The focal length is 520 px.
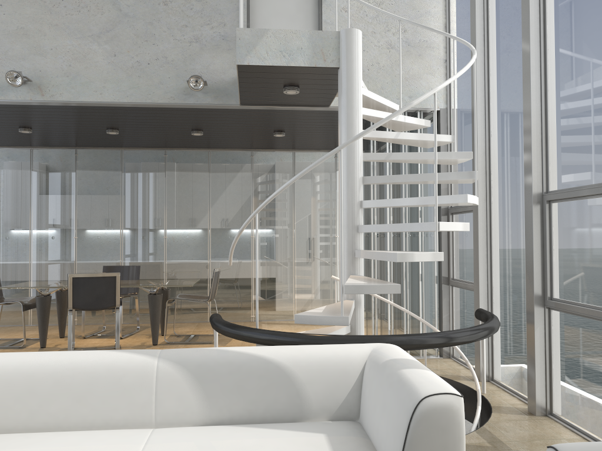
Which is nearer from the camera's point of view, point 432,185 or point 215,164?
point 432,185

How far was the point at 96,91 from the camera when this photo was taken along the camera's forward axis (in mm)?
5306

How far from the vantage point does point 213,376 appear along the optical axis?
261 cm

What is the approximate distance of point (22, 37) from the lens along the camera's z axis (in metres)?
5.25

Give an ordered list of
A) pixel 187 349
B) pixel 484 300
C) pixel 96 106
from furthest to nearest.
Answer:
pixel 96 106
pixel 484 300
pixel 187 349

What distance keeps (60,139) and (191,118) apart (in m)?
2.43

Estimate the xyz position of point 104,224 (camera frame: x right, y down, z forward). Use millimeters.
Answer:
(-2995, -22, 7963)

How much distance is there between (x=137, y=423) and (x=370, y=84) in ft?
13.8

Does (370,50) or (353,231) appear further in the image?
(370,50)

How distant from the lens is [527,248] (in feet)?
12.7

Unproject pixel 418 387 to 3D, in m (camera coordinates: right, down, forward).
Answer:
(0.47, 0.65, 2.08)

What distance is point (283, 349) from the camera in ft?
9.03

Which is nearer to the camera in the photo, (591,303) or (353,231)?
(591,303)

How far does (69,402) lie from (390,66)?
14.9ft

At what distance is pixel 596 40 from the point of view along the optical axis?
10.7ft

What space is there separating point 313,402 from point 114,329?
560 cm

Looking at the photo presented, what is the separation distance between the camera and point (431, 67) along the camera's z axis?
5656 mm

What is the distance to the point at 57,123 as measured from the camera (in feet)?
20.6

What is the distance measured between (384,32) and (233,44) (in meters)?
1.63

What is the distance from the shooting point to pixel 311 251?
8.25 m

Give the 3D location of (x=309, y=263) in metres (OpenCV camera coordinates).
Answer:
(0.13, 0.60, 8.25)

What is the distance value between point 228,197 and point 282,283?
160 centimetres

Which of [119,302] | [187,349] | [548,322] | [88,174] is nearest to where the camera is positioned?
[187,349]
